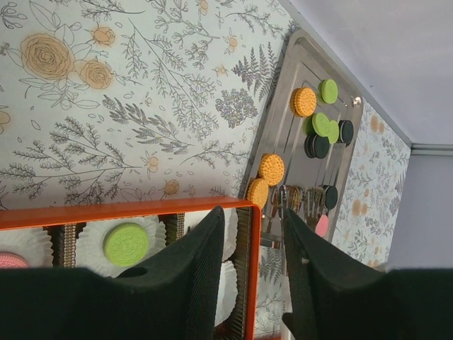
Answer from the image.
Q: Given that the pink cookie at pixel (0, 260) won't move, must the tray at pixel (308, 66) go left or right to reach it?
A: left
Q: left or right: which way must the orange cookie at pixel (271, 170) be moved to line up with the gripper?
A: left
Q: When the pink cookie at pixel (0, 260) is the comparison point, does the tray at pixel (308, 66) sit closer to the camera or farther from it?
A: farther
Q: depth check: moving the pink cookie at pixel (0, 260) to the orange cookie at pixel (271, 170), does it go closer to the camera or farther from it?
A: farther
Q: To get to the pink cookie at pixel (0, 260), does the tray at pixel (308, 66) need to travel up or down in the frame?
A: down
